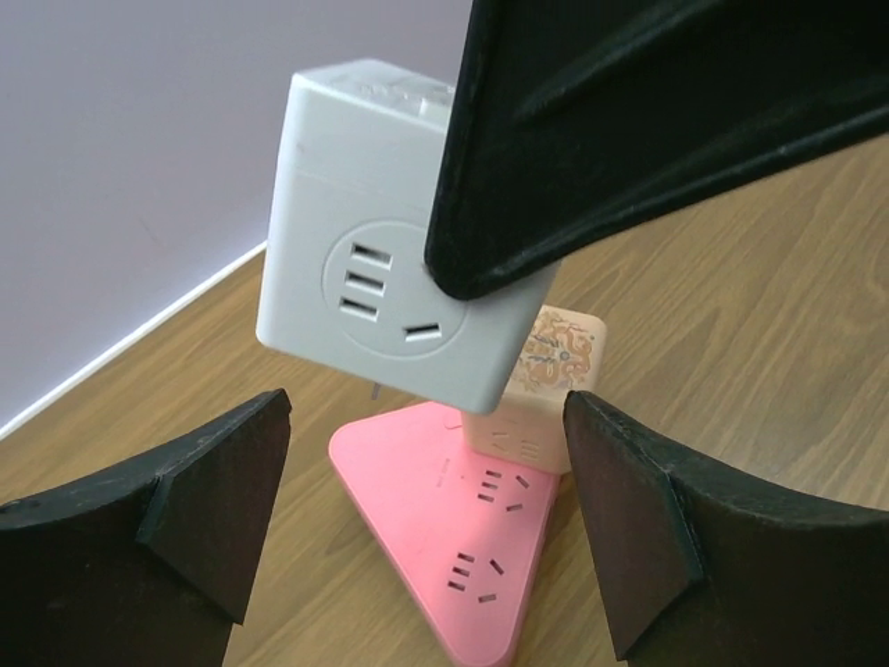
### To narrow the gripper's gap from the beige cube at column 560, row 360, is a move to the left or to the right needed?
right

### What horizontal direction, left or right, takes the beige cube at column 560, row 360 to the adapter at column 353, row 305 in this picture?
left

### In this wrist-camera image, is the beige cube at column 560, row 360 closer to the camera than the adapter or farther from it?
farther

